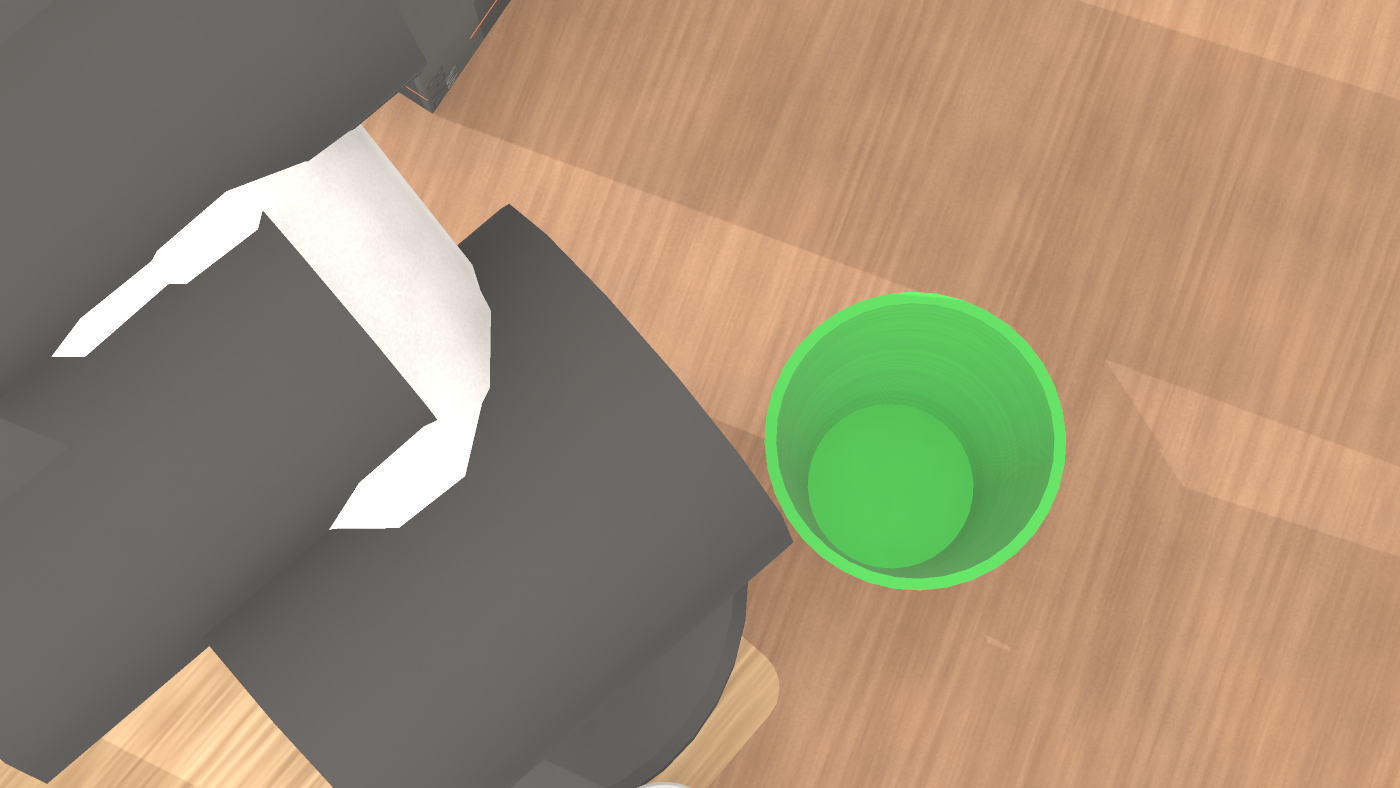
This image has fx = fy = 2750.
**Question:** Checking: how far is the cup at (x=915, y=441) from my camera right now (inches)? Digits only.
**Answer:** 31.8

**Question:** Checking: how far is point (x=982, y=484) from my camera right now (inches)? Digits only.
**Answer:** 31.2

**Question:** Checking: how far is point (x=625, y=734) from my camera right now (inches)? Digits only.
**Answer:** 30.0

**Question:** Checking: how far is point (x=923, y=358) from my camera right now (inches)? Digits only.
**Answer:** 30.0

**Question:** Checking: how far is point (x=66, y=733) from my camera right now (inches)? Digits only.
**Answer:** 22.8

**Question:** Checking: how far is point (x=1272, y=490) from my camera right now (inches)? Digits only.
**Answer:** 31.8

